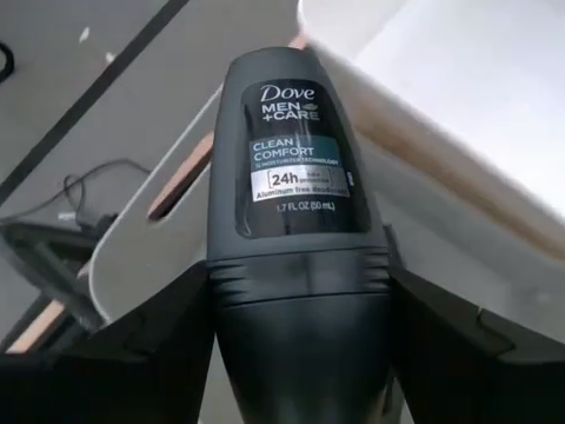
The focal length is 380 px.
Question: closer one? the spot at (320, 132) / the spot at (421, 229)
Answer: the spot at (320, 132)

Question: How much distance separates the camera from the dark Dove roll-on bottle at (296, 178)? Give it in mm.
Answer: 91 millimetres

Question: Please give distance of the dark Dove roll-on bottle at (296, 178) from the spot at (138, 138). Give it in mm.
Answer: 1266 millimetres

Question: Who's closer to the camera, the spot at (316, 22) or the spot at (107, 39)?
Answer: the spot at (316, 22)

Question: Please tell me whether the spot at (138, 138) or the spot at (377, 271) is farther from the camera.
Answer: the spot at (138, 138)

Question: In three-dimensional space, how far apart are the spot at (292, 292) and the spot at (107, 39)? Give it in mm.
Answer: 1542 millimetres

